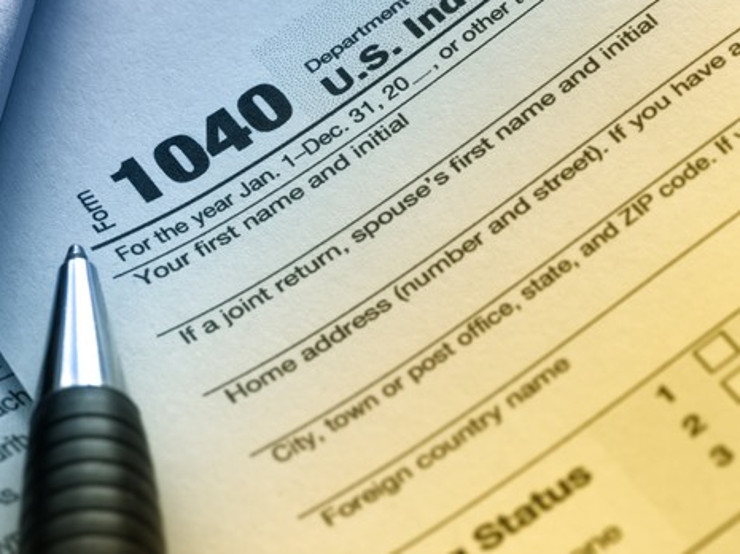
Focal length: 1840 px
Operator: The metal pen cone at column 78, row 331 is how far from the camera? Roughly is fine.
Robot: 6 in.
